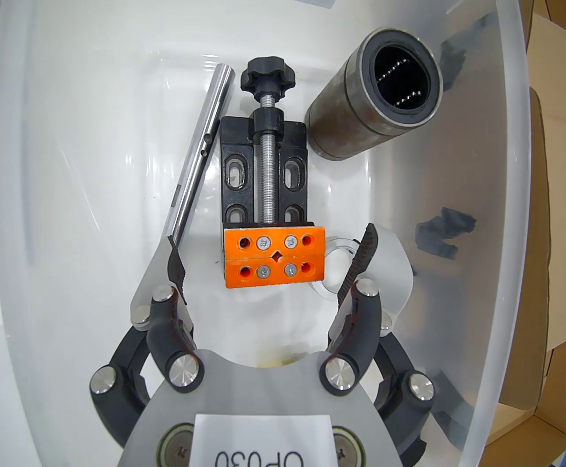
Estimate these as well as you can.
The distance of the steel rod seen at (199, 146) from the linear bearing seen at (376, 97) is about 11.4 centimeters.
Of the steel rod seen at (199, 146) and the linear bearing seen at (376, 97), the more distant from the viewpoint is the steel rod.
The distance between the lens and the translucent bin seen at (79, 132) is 13.8 centimeters.
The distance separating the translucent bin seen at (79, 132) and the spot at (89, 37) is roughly 6.7 centimeters.
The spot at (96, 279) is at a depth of 14.7 centimeters.
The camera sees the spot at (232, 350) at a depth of 16.9 centimeters.
